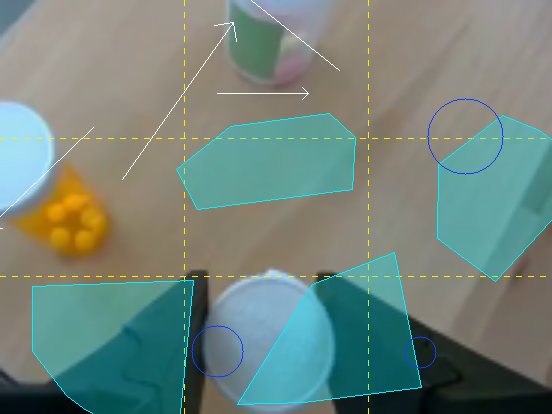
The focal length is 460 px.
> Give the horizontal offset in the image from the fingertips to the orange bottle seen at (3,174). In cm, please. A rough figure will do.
6 cm left
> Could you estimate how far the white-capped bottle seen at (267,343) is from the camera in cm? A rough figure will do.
9 cm
